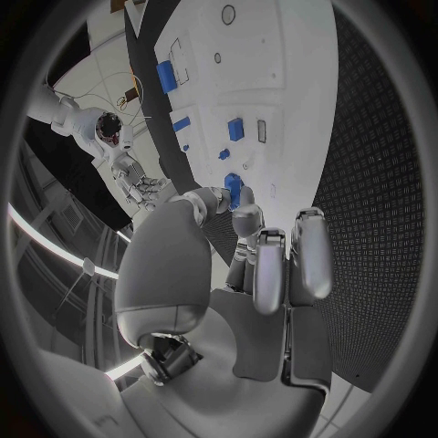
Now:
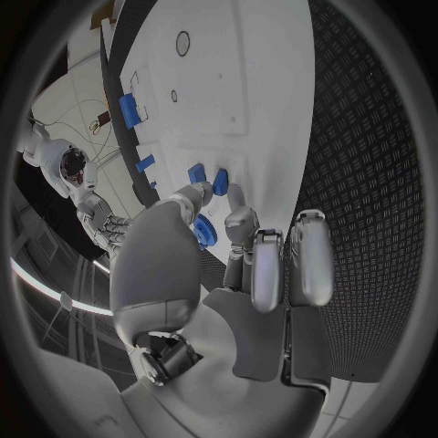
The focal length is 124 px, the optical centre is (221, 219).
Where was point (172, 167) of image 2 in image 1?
[208, 127]
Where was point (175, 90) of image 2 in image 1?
[219, 53]
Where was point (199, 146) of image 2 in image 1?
[238, 102]
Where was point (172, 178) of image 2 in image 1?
[206, 138]
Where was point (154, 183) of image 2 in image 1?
[187, 147]
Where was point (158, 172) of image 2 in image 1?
[193, 133]
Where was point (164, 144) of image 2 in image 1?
[202, 105]
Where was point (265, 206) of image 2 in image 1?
[299, 157]
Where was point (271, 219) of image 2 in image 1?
[303, 171]
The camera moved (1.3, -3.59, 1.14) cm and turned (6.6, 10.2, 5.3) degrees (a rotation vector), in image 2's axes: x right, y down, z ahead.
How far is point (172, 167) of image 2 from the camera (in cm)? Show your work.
In image 1: (208, 127)
Lens distortion: too large to triangulate
Depth ≈ 20.3 cm
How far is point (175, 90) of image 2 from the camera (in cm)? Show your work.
In image 1: (219, 53)
Lens distortion: too large to triangulate
Depth ≈ 10.3 cm
